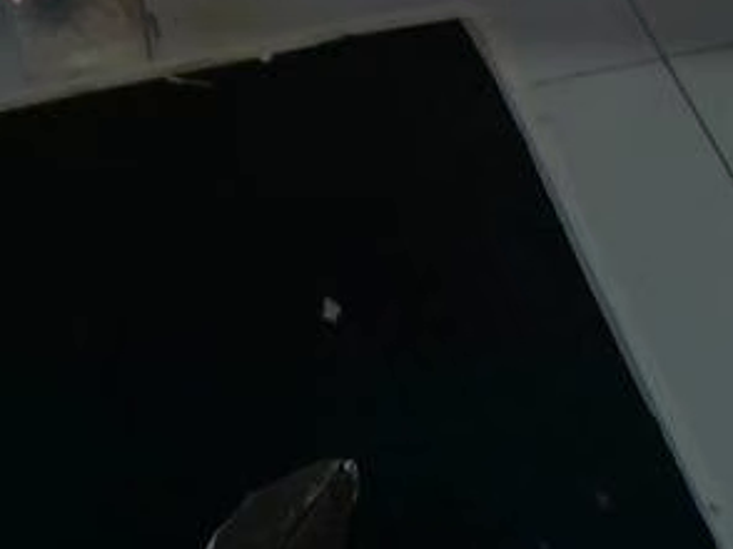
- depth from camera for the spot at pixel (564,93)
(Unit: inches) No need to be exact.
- 44 in
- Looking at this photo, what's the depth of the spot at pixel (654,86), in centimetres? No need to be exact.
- 111 cm
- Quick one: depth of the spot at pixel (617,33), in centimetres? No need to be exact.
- 117 cm
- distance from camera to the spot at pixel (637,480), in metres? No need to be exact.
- 0.84 m
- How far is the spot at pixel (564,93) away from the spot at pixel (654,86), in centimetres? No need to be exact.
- 10 cm
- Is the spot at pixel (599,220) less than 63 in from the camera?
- Yes
